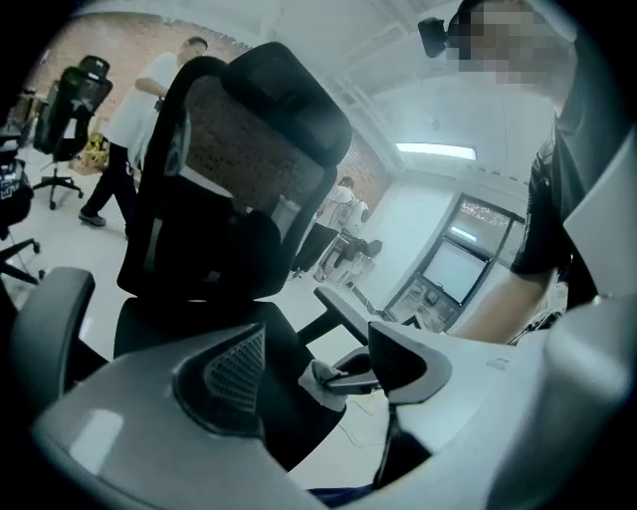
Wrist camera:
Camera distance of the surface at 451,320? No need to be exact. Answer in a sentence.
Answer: The camera is separated from the surface at 451,320 by 178 cm.
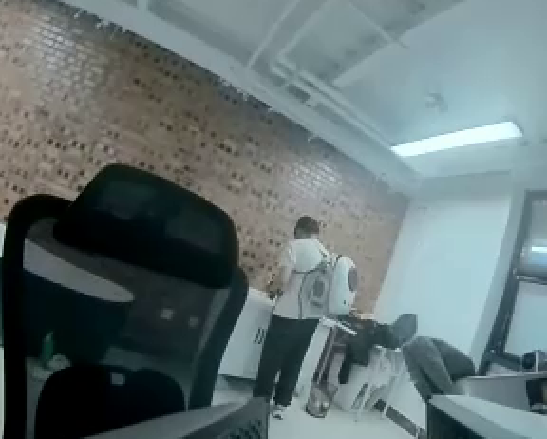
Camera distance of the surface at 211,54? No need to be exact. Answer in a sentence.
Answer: The camera is separated from the surface at 211,54 by 254 cm.
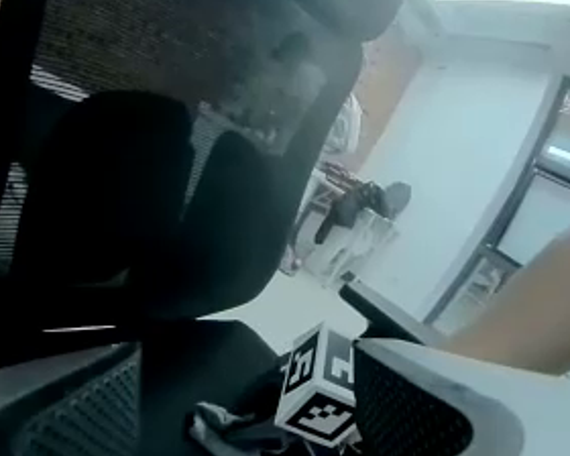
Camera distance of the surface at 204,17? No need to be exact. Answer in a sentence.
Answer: The camera is separated from the surface at 204,17 by 27 cm.
